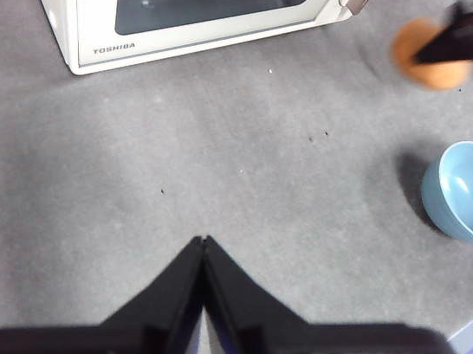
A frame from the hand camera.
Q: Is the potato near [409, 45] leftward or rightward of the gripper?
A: I'm going with right.
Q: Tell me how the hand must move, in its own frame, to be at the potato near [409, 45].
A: Move 22.5 cm to the right, 4.8 cm up and 34.7 cm forward.
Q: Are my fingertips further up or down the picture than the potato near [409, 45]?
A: In the picture, the fingertips appear further down.
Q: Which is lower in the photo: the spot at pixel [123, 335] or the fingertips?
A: In the photo, the spot at pixel [123, 335] appears lower than the fingertips.
